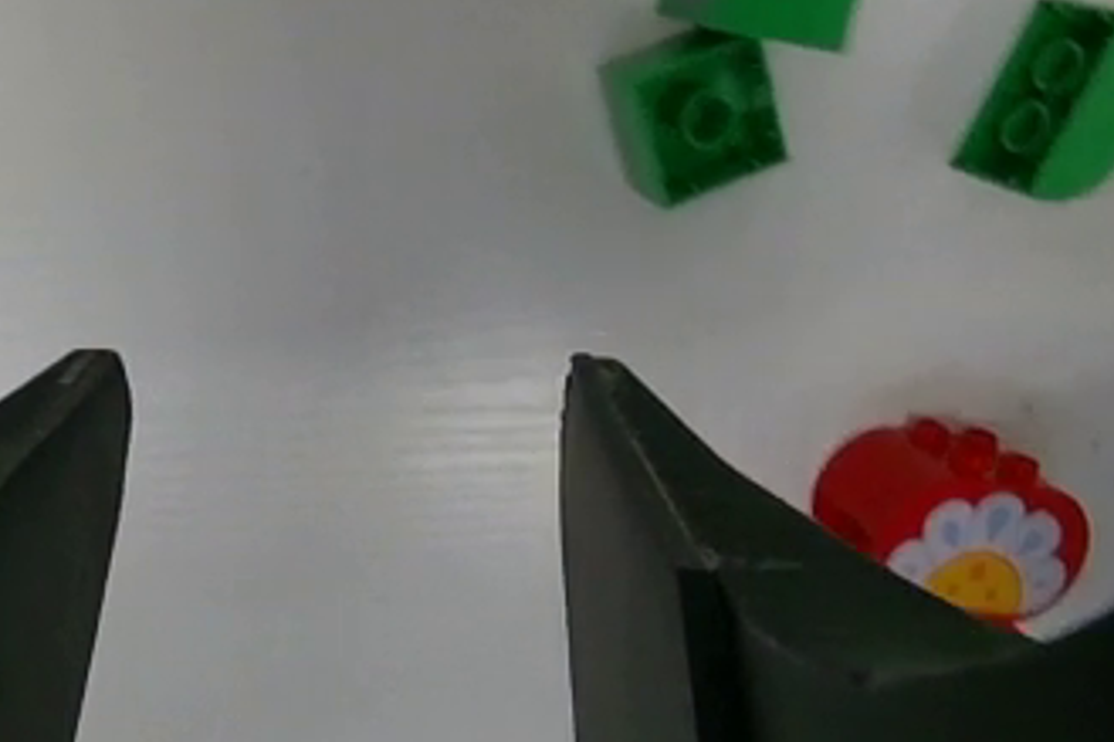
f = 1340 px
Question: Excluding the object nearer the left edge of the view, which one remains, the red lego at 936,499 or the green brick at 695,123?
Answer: the red lego

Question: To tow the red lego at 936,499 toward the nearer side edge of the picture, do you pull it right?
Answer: yes

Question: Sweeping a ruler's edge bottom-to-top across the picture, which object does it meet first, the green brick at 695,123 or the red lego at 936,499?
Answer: the red lego

